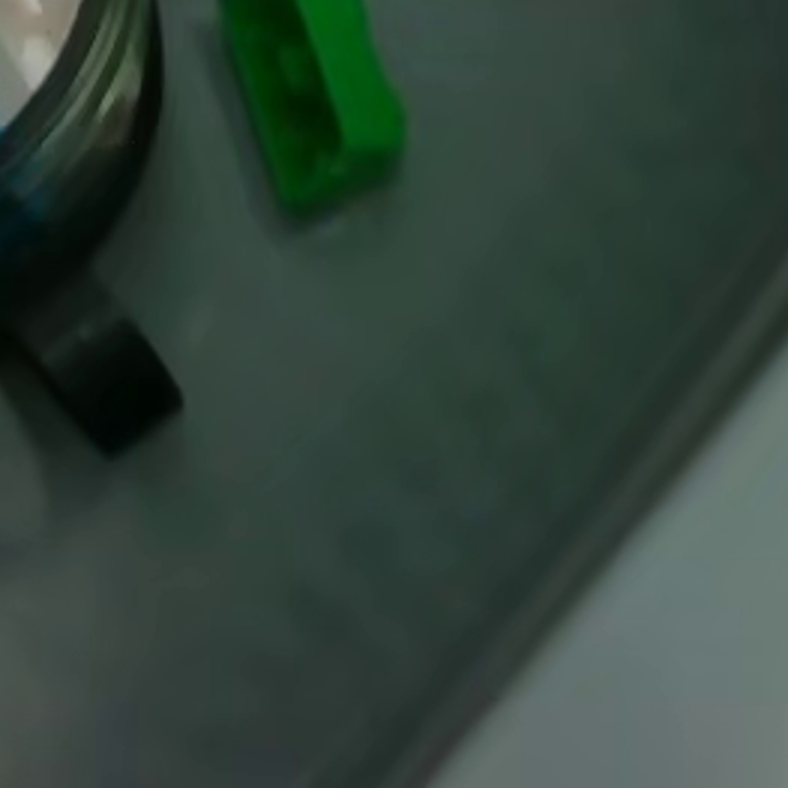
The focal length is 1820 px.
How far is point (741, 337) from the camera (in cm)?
22.7
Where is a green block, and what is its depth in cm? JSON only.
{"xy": [310, 64], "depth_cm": 22.6}
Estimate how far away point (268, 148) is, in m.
0.230
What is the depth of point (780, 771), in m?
0.065
